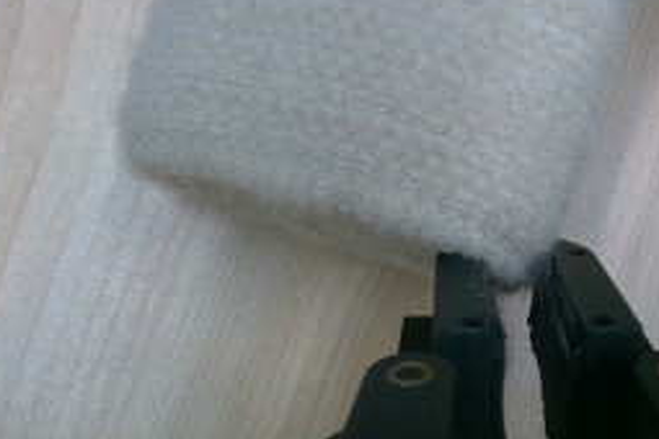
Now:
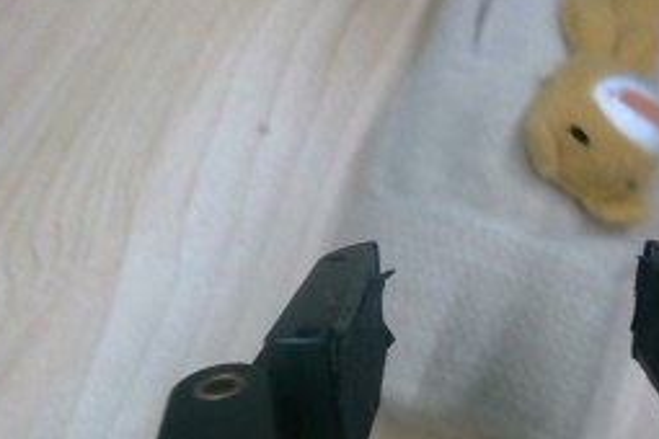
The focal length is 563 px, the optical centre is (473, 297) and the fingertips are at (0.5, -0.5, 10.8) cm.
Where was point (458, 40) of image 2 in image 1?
out of view
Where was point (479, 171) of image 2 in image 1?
out of view
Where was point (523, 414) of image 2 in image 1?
[464, 207]
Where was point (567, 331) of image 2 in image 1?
[536, 77]
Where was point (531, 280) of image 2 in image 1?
out of view
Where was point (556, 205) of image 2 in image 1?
out of view
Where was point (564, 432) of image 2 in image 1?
[529, 237]
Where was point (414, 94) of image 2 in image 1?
out of view
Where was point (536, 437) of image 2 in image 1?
[485, 243]
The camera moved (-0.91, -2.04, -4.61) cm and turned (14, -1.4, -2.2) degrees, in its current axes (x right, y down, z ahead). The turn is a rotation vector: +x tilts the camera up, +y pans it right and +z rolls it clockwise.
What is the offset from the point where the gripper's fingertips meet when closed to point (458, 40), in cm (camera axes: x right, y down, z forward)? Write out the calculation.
Same point in image 1: out of view, so can't triangulate
Estimated depth: about 17.8 cm
Right of the camera = (x - centre x) * depth / focal length = (458 - 473) * 17.8 / 563 = -0.5 cm
Down from the camera = (y - centre y) * depth / focal length = (40 - 297) * 17.8 / 563 = -8.1 cm
Offset = (right, down, depth) - fingertips = (-0.5, -8.1, 17.8) - (0.5, -0.5, 10.8) = (-1.0, -7.6, 7.0) cm
Between the fingers? no
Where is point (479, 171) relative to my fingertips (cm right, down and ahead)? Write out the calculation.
Same point in image 1: out of view, so can't triangulate
Estimated depth: about 16.2 cm
Right of the camera = (x - centre x) * depth / focal length = (479 - 473) * 16.2 / 563 = 0.2 cm
Down from the camera = (y - centre y) * depth / focal length = (171 - 297) * 16.2 / 563 = -3.6 cm
Offset = (right, down, depth) - fingertips = (0.2, -3.6, 16.2) - (0.5, -0.5, 10.8) = (-0.3, -3.1, 5.4) cm
Between the fingers? no
